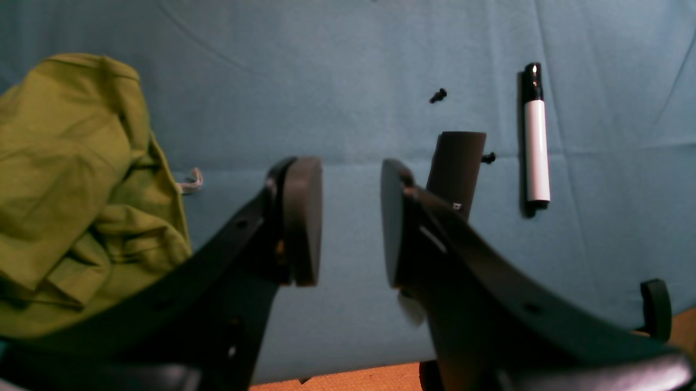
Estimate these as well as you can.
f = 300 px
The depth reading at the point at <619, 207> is 29.0 cm.
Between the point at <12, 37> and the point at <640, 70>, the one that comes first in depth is the point at <12, 37>.
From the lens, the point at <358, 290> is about 24.0 cm away.
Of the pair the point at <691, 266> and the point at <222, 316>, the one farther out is the point at <691, 266>.
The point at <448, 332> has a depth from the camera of 7.4 cm.
